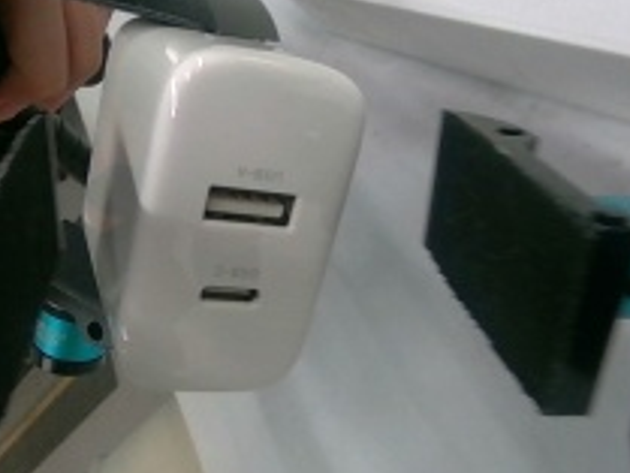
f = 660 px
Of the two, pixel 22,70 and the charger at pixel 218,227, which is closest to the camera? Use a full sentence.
Depth-wise, of pixel 22,70 and the charger at pixel 218,227, the nearer is the charger at pixel 218,227.
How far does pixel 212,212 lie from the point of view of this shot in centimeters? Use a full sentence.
The distance between the lens and pixel 212,212 is 8.2 centimeters.
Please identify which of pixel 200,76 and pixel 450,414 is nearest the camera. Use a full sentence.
Between pixel 200,76 and pixel 450,414, the one closer to the camera is pixel 200,76.
